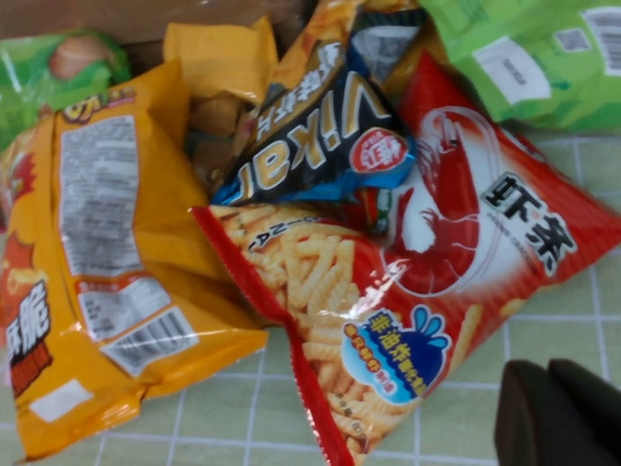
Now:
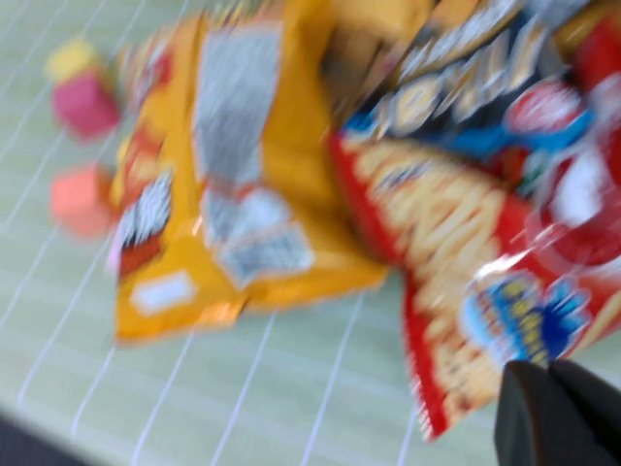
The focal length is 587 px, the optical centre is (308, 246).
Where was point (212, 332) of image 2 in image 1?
[125, 426]
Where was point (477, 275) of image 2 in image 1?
[348, 317]
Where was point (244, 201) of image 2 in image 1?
[122, 294]
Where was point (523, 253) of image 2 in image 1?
[381, 289]
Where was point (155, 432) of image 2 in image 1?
out of view
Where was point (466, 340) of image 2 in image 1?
[352, 380]
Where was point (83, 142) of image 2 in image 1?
out of view
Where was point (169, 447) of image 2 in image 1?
out of view
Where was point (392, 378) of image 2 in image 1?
[303, 429]
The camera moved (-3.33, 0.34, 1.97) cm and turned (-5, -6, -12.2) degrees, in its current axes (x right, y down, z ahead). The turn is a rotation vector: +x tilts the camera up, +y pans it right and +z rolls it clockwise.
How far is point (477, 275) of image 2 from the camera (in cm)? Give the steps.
Match in image 1: (348, 317)
Lens distortion: small
Corrected for the turn = (348, 317) rotated by (5, 6, 12.2) degrees = (399, 280)
Shift in x = 399 - 477 = -78 px
Pixels from centre = 399 - 308 = 91 px
Depth = (focal length * move right - pixels from centre * move ahead) / shift = (587 * (-3.33) - 91 * 1.97) / (-78) = (-1954.71 - 179.27) / (-78) = -2133.98 / (-78) = 27.4 cm
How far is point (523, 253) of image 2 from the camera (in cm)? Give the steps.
Match in image 1: (381, 289)
Lens distortion: small
Corrected for the turn = (381, 289) rotated by (5, 6, 12.2) degrees = (438, 260)
Shift in x = 438 - 523 = -85 px
Pixels from centre = 438 - 308 = 130 px
Depth = (focal length * move right - pixels from centre * move ahead) / shift = (587 * (-3.33) - 130 * 1.97) / (-85) = (-1954.71 - 256.1) / (-85) = -2210.81 / (-85) = 26.0 cm
